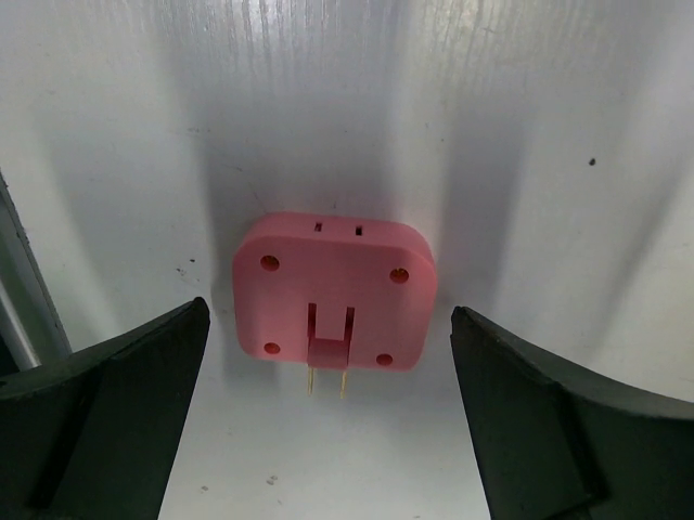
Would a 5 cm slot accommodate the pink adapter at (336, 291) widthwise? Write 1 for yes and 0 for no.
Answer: 0
